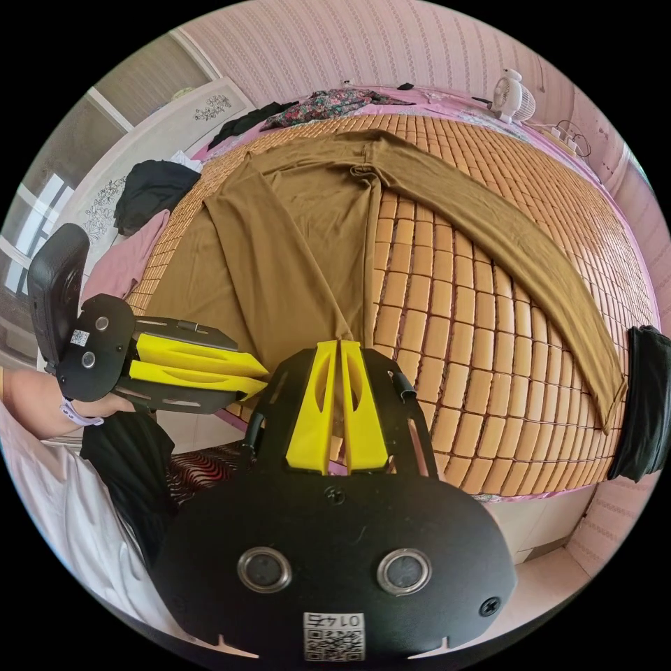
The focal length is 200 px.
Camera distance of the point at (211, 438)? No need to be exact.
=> 0.81 meters
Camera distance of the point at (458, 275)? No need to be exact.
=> 0.17 meters
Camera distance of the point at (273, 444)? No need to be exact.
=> 0.06 meters
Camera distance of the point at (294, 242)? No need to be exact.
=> 0.22 meters
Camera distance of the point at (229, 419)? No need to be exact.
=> 0.20 meters
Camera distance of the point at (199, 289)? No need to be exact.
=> 0.25 meters
